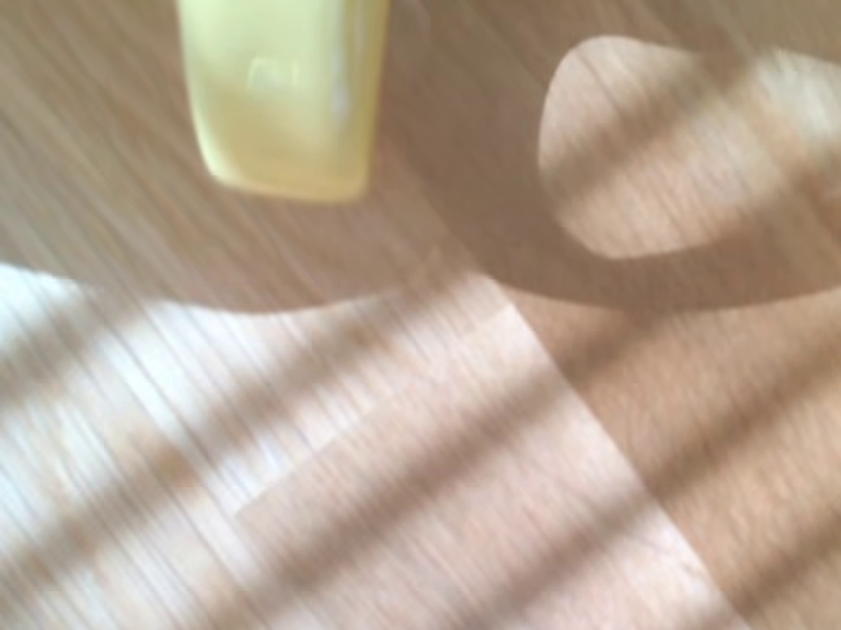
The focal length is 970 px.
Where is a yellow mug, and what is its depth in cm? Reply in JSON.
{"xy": [283, 81], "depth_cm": 9.5}
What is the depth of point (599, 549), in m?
0.153
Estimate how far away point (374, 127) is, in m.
0.105
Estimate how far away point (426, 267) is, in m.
0.145
